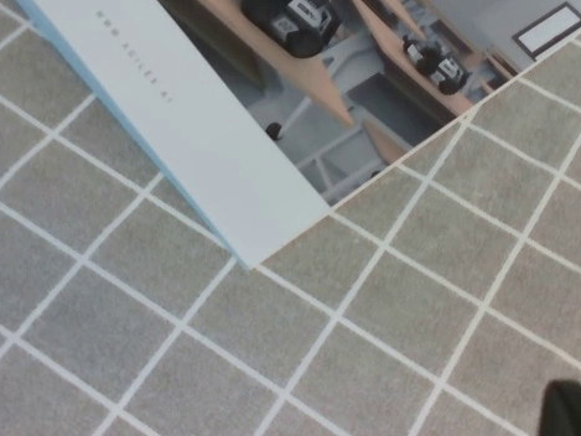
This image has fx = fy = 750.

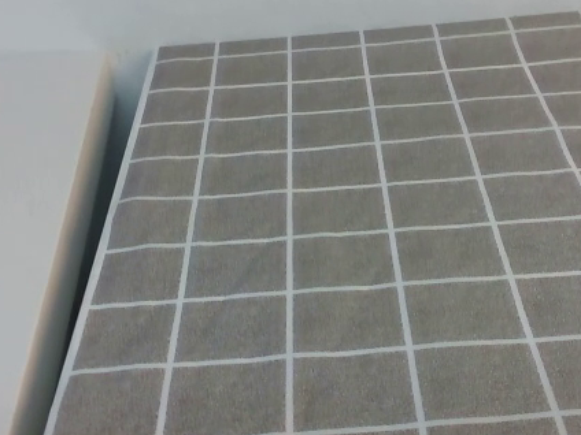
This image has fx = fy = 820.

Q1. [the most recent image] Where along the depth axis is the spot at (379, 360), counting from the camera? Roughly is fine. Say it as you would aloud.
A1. thirty-four centimetres

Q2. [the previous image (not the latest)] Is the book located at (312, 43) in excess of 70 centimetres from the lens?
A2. no

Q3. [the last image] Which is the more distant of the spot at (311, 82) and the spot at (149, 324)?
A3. the spot at (311, 82)

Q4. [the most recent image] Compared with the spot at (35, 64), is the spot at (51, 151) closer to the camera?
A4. yes

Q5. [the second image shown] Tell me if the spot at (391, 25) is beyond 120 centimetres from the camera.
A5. no

